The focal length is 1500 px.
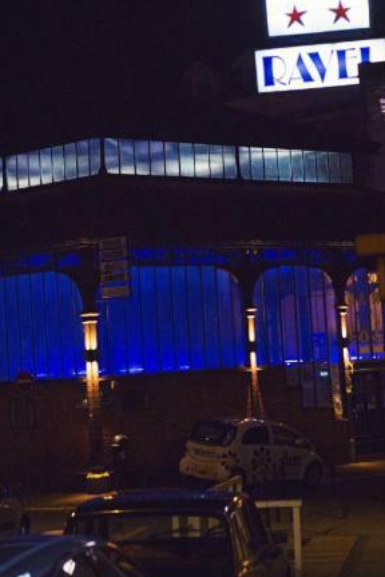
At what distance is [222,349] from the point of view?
1664 inches

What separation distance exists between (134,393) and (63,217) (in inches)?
211

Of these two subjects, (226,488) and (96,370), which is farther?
(96,370)

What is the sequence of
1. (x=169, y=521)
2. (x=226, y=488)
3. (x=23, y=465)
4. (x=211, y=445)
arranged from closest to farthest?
1. (x=169, y=521)
2. (x=226, y=488)
3. (x=211, y=445)
4. (x=23, y=465)

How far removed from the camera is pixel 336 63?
14.9 metres

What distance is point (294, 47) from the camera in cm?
1494

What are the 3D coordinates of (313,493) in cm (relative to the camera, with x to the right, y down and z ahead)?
(272, 460, 3396)

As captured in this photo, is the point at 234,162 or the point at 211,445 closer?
the point at 211,445

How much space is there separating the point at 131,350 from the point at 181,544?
29.2 meters

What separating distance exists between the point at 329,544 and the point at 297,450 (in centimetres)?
1258

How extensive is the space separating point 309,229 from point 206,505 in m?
32.6

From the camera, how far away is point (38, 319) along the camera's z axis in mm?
42076

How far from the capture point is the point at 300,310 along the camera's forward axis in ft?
143

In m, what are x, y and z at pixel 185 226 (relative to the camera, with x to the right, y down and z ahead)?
(-0.21, -1.74, 41.96)

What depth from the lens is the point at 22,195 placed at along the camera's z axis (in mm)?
44897

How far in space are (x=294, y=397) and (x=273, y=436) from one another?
7.67 metres

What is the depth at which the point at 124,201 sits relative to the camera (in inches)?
1661

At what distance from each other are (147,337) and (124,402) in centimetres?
195

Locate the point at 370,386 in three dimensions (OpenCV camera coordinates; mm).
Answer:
(5404, 2971, 45687)

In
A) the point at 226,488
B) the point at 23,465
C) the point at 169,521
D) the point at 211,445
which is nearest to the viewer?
the point at 169,521

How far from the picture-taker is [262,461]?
3464 centimetres

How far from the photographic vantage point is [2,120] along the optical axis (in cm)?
5052

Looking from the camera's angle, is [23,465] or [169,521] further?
[23,465]
